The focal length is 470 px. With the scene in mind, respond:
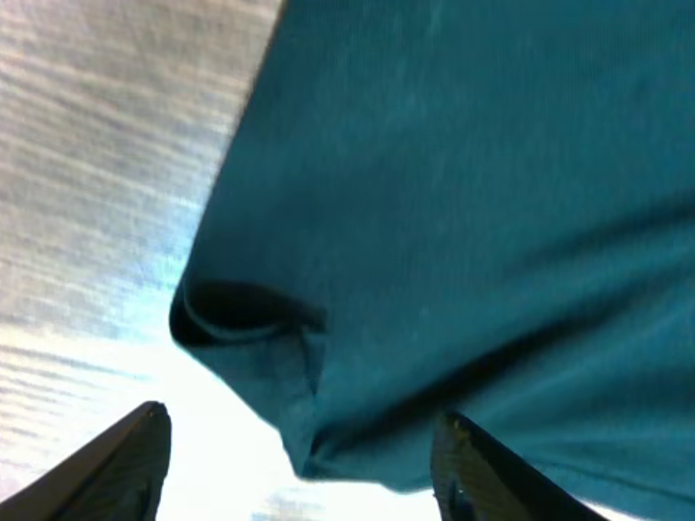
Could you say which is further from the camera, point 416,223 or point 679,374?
point 679,374

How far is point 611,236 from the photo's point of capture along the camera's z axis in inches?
6.56

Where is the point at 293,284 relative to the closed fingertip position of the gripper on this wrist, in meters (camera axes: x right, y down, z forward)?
(-0.010, -0.025, 0.073)

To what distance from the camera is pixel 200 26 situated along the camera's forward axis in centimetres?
13.0

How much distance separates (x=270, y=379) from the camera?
18.5 centimetres

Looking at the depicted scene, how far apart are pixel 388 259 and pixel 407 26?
7.3 cm

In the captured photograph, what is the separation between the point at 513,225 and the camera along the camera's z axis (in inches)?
6.40

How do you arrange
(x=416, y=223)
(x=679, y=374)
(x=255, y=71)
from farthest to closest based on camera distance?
(x=679, y=374), (x=416, y=223), (x=255, y=71)

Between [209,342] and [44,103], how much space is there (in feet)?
0.320

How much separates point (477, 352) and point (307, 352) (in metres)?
0.065

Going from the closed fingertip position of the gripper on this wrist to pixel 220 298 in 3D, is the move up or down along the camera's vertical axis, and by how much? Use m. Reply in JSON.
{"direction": "up", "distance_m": 0.020}

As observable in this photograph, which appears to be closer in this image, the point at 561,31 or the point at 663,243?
the point at 561,31

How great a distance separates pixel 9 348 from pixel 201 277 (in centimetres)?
8.6

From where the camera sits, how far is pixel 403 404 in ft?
0.638

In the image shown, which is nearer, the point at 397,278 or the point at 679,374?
the point at 397,278

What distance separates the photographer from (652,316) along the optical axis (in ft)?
0.593

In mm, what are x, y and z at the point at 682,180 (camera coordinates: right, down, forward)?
(107, -26, 160)

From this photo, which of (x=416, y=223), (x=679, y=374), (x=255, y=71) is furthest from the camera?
(x=679, y=374)

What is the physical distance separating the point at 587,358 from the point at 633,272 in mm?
36

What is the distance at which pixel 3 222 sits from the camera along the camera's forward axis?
15.0 cm

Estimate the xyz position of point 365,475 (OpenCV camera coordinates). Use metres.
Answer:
(0.008, 0.096, 0.210)

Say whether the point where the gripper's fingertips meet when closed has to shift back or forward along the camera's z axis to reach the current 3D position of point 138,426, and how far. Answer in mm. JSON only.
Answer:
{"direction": "back", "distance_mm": 18}

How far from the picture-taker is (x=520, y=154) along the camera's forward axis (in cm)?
15.2

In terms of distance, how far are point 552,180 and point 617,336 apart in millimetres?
69

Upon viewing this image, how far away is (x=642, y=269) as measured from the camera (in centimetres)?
17.3

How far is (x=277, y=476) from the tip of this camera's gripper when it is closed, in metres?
0.133

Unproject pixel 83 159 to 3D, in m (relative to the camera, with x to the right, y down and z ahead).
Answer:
(-0.085, -0.032, 0.143)
